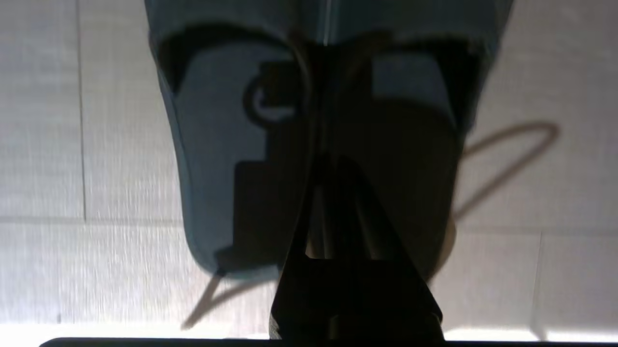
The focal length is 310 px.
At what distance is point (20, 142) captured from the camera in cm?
17.6

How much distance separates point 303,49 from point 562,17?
16.2 centimetres

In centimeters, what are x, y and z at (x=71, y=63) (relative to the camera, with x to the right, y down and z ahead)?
(-13.5, -6.2, 17.4)

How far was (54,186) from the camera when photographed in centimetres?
18.0

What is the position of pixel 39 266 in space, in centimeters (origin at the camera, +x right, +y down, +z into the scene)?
(-16.2, 5.5, 18.4)

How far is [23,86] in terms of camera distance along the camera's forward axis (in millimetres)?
173

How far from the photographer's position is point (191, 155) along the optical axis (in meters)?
0.184

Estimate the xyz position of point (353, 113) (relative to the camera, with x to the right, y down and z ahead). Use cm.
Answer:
(2.5, -3.5, 18.1)

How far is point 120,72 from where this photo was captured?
0.579ft

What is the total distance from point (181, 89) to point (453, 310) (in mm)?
221

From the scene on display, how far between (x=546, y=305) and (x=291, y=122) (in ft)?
0.700

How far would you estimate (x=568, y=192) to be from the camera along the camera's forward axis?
0.672 feet

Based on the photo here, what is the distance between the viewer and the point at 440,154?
0.631 feet

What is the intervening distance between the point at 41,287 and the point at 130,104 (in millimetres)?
123

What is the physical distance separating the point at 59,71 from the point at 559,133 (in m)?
0.304

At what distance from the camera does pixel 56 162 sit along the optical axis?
0.587 ft

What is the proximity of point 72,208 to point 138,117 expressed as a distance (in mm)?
67

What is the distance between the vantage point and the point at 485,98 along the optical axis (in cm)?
19.3
